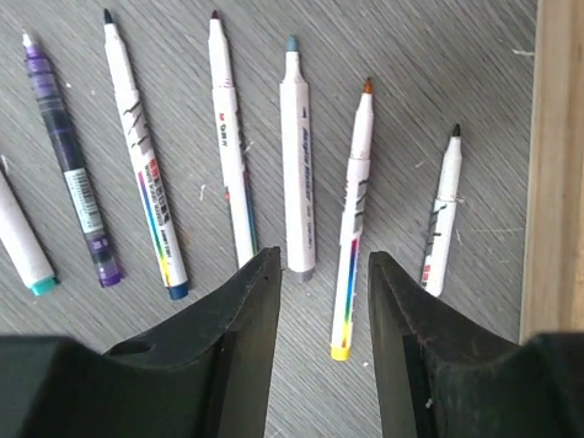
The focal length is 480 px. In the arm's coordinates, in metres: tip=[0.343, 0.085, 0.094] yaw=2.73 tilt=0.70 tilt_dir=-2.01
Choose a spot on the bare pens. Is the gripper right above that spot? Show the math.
Bare pens: at (298, 172)
Where the gripper would land: (321, 210)
Gap right in the picture ≈ -0.011 m
Gap up in the picture ≈ 0.019 m
Picture right, in the arm's axes = (cos(yaw), sin(yaw)) = (cos(2.73), sin(2.73)) = (-0.916, 0.400)
Picture up, in the arm's axes = (-sin(yaw), cos(yaw)) = (-0.400, -0.916)
Move = gap right × picture right + gap up × picture up = -0.011 × (-0.916, 0.400) + 0.019 × (-0.400, -0.916) = (0.002, -0.022) m
New position = tip + move = (0.343, 0.085) + (0.002, -0.022) = (0.345, 0.063) m
Length of the move = √(0.002² + (-0.022)²) = 0.022 m
Lined up (within 0.02 m)? 0.022 ≥ 0.02, so no
